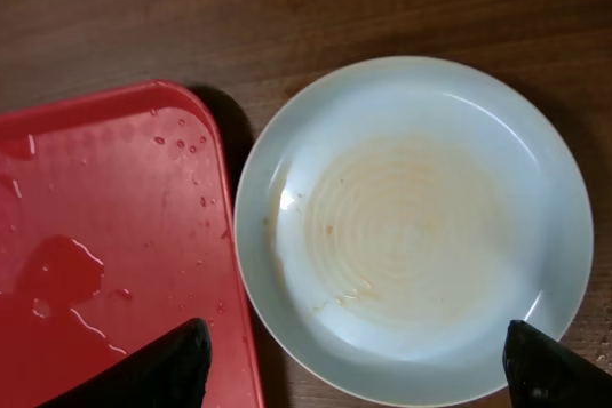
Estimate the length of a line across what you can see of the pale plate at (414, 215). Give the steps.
Real span ~ 18.5 cm
Opposite edges: (282, 343), (542, 115)
Span in pixels = sqrt((542 - 282)**2 + (343 - 115)**2) = 346 px
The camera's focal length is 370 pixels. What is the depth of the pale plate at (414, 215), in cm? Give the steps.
Depth = focal length * real span / span in pixels = 370 * 18.5 / 346 = 19.8 cm
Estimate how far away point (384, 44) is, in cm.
21.4
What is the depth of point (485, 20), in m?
0.20
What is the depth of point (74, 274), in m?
0.28
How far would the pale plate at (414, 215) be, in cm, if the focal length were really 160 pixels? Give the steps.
Depth = focal length * real span / span in pixels = 160 * 18.5 / 346 = 8.6 cm
